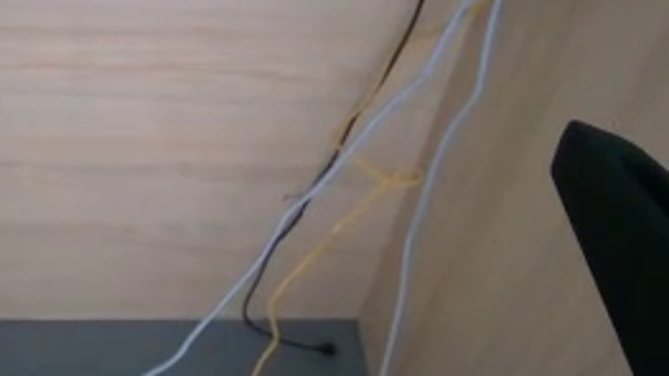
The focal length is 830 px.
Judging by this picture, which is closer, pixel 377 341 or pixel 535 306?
pixel 535 306

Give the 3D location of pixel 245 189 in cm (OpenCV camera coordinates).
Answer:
(-12.1, 0.2, 109.3)

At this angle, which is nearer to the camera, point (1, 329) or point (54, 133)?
point (54, 133)

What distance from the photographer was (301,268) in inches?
48.53

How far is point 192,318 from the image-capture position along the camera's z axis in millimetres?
1285

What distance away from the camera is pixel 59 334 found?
120.6 centimetres

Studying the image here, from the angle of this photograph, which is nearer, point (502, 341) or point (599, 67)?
point (599, 67)

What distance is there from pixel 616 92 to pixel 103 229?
0.686 metres

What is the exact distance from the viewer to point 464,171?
3.176 ft

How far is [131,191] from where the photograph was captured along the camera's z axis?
1.063 m

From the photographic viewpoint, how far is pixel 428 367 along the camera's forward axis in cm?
106.6

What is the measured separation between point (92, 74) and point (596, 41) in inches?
20.36

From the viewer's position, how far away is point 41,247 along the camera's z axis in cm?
111.8

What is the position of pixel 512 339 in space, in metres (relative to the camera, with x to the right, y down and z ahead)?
(0.169, 0.150, 0.869)

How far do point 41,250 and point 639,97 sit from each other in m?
0.793

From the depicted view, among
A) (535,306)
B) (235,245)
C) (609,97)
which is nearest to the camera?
(609,97)

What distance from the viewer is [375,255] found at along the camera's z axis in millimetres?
1235

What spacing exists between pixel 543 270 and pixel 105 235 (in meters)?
0.591

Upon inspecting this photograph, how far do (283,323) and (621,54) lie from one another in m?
0.741

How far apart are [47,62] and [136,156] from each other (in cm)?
17.9

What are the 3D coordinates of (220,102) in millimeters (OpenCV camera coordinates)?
(-138, -100, 977)

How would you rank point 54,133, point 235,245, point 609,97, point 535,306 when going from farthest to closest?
point 235,245 → point 54,133 → point 535,306 → point 609,97

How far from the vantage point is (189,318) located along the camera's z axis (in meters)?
1.285
